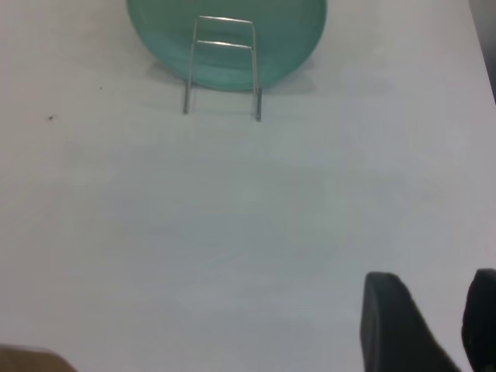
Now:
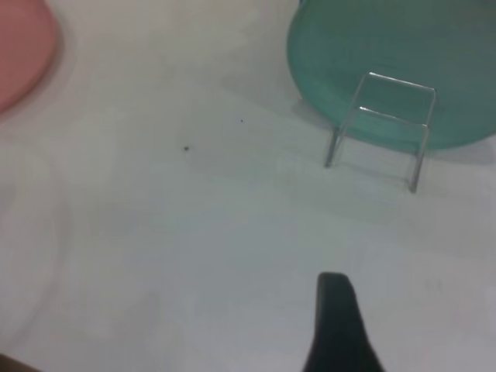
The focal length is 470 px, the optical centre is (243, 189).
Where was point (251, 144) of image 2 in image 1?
[113, 106]
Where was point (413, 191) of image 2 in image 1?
[258, 119]
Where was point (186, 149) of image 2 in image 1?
[50, 118]
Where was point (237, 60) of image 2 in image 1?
[87, 40]
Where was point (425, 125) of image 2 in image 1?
[257, 65]
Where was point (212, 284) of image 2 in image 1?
[97, 225]
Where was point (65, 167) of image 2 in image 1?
out of view
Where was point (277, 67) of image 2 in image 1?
[126, 42]
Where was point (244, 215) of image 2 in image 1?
[117, 163]
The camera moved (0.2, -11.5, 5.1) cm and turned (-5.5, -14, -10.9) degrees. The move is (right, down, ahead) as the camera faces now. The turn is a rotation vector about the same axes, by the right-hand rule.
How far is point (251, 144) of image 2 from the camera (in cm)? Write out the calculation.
In image 1: (113, 106)
Lens distortion: small
Corrected for the turn = (113, 106) rotated by (5.5, 14, 10.9) degrees = (251, 50)
Disparity in y = 50 − 144 = -94 px
Pixels from centre = 50 − 189 = -139 px
Depth = (focal length × move down − pixels from centre × move ahead) ÷ disparity = (470 × (-11.5) − (-139) × 5.1) ÷ (-94) = (-5405 − (-708.9)) ÷ (-94) = -4696.1 ÷ (-94) = 50.0 cm
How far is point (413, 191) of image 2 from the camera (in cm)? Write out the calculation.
In image 1: (258, 119)
Lens distortion: small
Corrected for the turn = (258, 119) rotated by (5.5, 14, 10.9) degrees = (396, 84)
Disparity in y = 84 − 191 = -107 px
Pixels from centre = 84 − 189 = -105 px
Depth = (focal length × move down − pixels from centre × move ahead) ÷ disparity = (470 × (-11.5) − (-105) × 5.1) ÷ (-107) = (-5405 − (-535.5)) ÷ (-107) = -4869.5 ÷ (-107) = 45.5 cm
